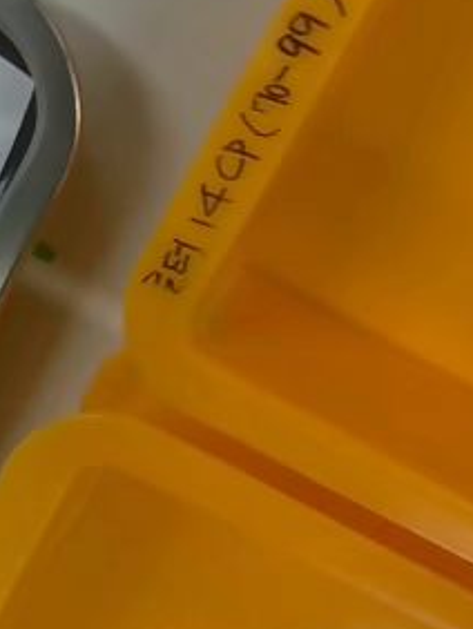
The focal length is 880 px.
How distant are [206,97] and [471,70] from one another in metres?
0.08

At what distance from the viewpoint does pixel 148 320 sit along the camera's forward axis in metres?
0.21

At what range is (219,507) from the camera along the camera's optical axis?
224 millimetres

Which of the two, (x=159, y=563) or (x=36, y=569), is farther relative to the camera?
(x=159, y=563)

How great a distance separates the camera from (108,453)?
8.76 inches

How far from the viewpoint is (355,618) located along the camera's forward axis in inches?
12.11

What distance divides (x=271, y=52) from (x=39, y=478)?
11.9 centimetres

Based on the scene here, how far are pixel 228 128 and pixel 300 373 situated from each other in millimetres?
70

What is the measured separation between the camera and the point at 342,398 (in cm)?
23.0

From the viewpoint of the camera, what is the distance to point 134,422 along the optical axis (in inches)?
8.58

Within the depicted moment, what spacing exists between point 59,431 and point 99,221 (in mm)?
76

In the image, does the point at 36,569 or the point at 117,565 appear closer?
the point at 36,569

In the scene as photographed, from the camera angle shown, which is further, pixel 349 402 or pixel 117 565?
pixel 117 565

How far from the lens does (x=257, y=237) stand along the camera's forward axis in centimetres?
26.7

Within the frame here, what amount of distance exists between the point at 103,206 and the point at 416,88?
100mm

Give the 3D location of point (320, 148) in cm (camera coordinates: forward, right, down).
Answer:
(25.6, 2.5, -4.9)

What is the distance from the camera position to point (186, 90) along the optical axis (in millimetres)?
256

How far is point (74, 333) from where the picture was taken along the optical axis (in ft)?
0.94

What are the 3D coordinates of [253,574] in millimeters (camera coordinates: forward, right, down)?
(307, 6, 88)

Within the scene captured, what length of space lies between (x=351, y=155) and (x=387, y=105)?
0.02 meters

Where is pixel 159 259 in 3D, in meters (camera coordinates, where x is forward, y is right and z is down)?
(0.203, -0.017, -0.013)
